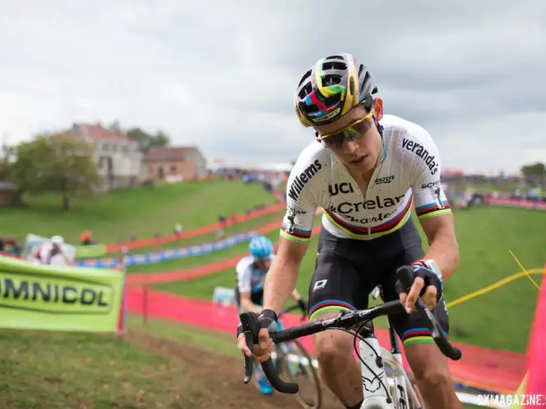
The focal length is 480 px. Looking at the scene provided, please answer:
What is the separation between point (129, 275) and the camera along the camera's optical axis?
25.4 metres

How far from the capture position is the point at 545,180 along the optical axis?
7146 millimetres

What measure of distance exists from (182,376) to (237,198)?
37.9 m

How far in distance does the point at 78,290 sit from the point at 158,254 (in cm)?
2106

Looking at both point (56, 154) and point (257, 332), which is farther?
point (56, 154)

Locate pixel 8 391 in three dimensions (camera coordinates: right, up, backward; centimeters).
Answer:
(-307, -217, -549)

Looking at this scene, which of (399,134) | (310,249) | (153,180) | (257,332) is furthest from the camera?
(153,180)

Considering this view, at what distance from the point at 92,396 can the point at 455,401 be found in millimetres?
4515

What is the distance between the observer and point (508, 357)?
796 cm

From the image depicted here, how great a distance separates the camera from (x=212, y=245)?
3039 centimetres

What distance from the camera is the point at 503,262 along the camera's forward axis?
43.8ft

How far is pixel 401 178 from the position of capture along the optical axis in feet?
10.3

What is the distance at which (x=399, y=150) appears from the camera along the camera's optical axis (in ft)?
10.1

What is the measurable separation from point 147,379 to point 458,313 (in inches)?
288

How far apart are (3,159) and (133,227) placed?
17968mm

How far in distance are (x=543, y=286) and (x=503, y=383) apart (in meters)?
3.89

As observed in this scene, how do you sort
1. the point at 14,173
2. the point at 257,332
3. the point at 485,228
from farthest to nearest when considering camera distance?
the point at 14,173, the point at 485,228, the point at 257,332

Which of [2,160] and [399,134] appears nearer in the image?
[399,134]

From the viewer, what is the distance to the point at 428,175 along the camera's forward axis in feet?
10.0

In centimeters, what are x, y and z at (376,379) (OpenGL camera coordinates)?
(59, -101, -277)

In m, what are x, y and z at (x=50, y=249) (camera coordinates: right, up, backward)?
(-5.06, -1.01, -10.77)

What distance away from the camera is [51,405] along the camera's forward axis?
537 cm

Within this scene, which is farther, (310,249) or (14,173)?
(14,173)
